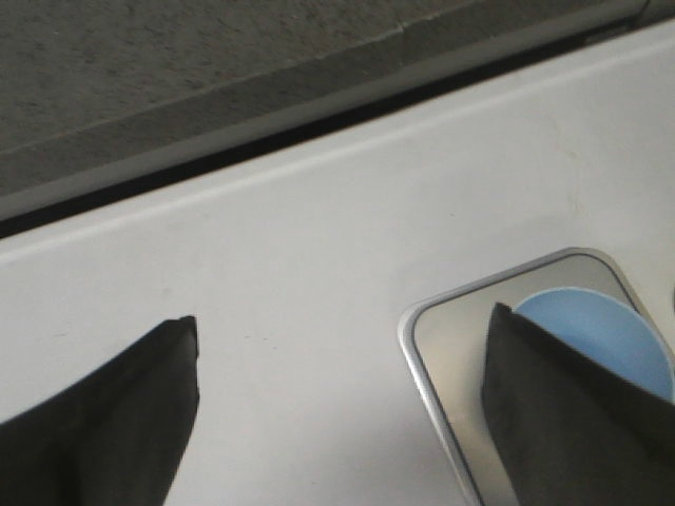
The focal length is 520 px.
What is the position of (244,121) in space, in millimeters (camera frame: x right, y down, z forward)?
(-65, -74, 357)

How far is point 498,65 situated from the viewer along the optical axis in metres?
0.427

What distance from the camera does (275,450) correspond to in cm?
33.1

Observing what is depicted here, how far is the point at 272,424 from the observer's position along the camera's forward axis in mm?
337

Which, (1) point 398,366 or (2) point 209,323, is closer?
(1) point 398,366

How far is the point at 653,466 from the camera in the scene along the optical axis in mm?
63

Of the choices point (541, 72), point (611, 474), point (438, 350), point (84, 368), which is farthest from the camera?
point (541, 72)

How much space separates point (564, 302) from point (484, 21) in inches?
8.01

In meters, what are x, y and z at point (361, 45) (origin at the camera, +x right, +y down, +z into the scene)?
(0.014, -0.116, 0.328)

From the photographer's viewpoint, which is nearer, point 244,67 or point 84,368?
point 244,67

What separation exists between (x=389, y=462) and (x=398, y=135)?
0.238m

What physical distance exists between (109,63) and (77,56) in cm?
2.4

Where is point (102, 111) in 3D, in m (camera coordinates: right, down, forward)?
(-0.146, -0.073, 0.322)

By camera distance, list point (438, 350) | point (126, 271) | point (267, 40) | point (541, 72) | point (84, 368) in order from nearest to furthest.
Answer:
point (438, 350)
point (267, 40)
point (84, 368)
point (126, 271)
point (541, 72)

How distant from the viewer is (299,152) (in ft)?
1.357

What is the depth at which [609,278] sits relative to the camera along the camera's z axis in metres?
0.315

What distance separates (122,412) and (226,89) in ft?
0.903

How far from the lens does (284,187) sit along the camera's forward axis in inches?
15.87

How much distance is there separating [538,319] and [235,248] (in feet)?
0.750

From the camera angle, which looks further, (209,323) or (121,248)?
(121,248)

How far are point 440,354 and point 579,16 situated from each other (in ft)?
0.914

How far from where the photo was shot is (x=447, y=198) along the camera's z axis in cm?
38.8

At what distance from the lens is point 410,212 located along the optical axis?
1.267 feet
